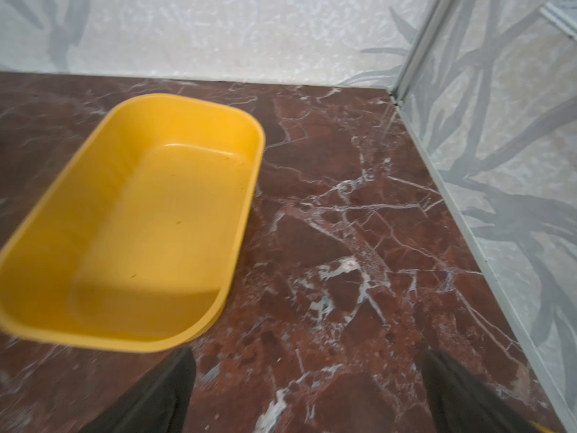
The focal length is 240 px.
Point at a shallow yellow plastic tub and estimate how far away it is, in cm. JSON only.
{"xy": [110, 273], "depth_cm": 23.3}
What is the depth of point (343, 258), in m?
0.292
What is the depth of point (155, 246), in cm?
25.4
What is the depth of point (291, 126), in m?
0.389
